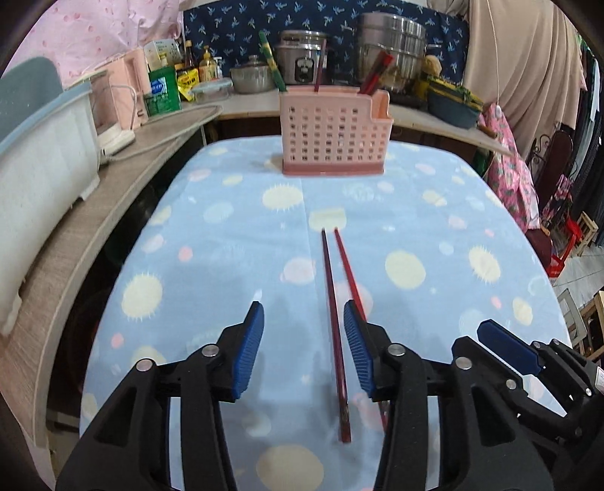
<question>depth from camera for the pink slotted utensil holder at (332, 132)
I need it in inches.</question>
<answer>Roughly 13.0 inches.</answer>
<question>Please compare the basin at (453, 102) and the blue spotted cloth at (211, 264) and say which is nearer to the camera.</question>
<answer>The blue spotted cloth.</answer>
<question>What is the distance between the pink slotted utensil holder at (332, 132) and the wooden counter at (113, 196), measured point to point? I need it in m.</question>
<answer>Roughly 0.353 metres.</answer>
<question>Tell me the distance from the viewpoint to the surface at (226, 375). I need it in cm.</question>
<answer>Roughly 6.6 centimetres.</answer>
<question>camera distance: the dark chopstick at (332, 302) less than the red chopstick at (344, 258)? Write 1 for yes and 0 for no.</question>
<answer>1</answer>
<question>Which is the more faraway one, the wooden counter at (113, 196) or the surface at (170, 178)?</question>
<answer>The surface at (170, 178).</answer>
